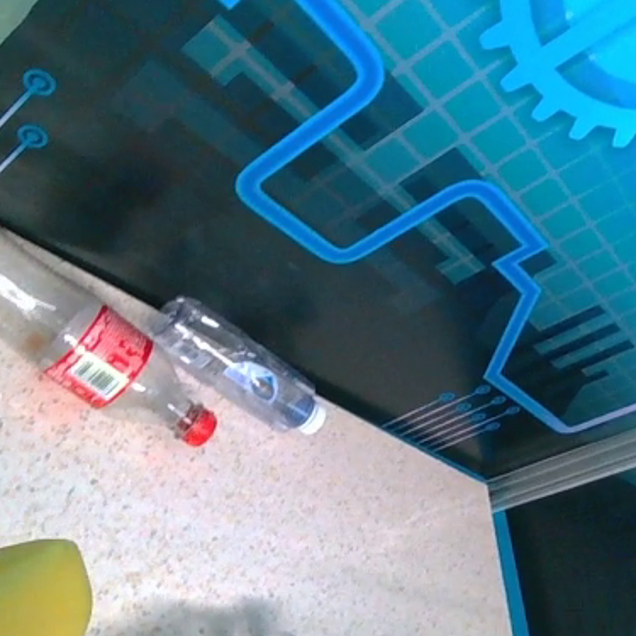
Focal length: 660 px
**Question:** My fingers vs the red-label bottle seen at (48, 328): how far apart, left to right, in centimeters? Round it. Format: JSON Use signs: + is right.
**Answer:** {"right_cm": -24}

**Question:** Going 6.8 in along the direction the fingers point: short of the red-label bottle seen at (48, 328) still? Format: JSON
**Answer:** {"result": true}

